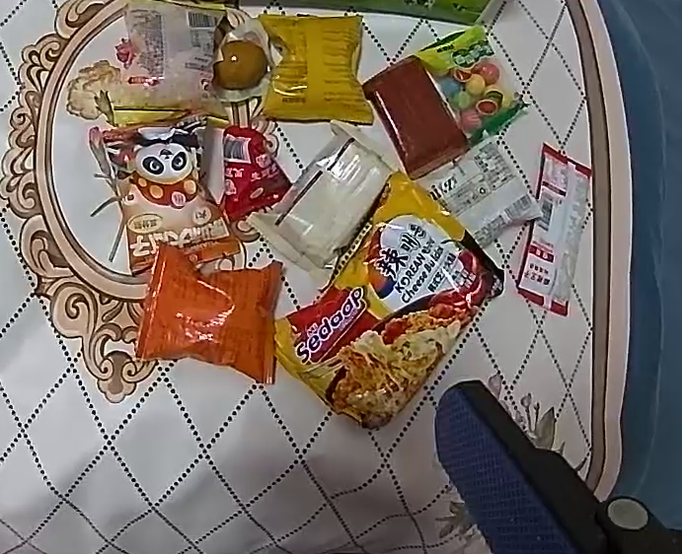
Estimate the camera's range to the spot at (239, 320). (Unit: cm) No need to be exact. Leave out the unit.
32
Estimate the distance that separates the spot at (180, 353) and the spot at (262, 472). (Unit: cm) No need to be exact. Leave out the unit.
8
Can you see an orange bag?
Yes.
